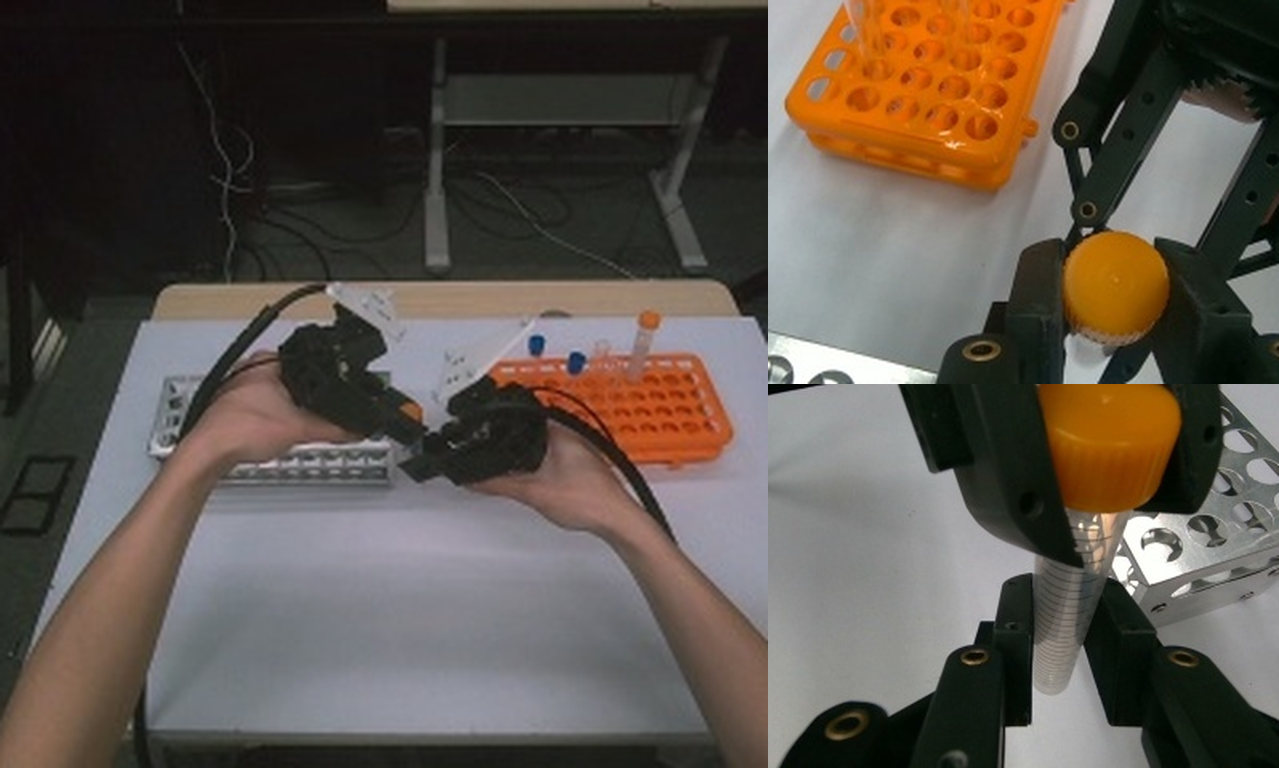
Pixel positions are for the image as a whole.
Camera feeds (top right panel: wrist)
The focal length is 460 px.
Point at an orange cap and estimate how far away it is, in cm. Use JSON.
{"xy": [1115, 281], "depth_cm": 8.0}
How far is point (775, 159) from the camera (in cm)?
28.4
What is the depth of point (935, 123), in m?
0.255
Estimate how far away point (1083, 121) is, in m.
0.140
